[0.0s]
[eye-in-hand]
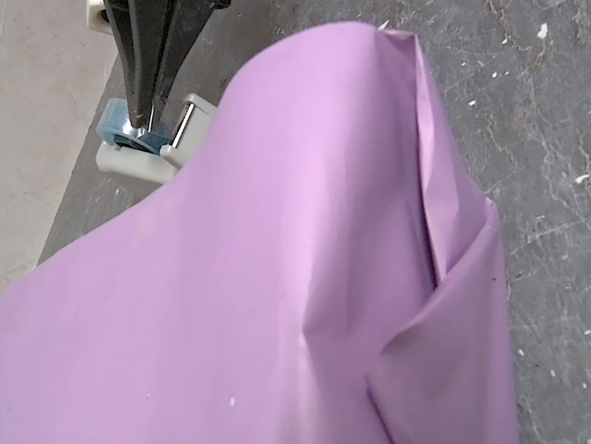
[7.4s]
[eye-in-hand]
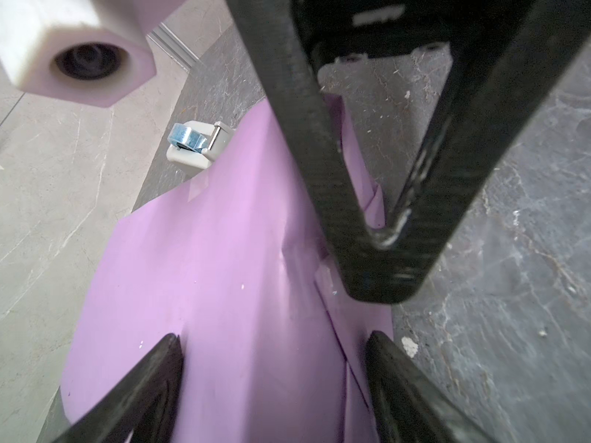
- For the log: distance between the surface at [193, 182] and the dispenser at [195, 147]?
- About 5.8 inches
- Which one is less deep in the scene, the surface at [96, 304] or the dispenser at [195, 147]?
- The surface at [96, 304]
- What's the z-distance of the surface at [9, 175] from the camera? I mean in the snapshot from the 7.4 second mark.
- About 14.3 inches
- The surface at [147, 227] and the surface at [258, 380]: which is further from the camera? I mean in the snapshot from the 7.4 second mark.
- The surface at [147, 227]
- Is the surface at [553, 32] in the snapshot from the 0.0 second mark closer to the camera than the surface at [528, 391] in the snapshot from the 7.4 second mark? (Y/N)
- N
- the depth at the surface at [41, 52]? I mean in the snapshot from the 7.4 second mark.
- About 2.3 inches
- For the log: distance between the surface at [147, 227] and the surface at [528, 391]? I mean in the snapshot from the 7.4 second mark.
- About 7.9 inches
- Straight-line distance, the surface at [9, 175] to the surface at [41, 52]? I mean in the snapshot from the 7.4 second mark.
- About 20.0 inches
